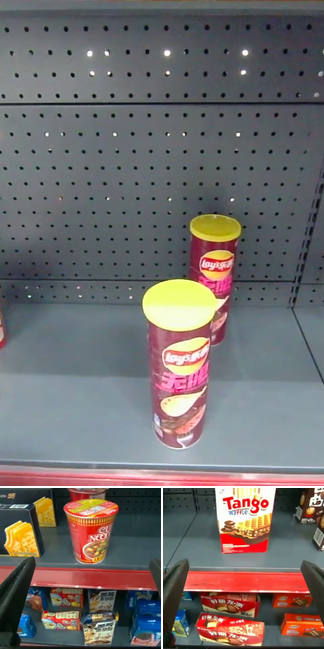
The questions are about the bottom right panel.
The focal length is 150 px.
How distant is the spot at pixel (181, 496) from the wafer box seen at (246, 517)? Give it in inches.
around 12.0in
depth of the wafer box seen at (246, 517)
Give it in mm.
around 292mm
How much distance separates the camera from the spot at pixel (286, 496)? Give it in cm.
around 50.9cm
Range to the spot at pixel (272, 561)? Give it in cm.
around 31.9cm
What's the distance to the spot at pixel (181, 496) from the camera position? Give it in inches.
around 18.4in
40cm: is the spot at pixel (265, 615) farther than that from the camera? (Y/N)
Y
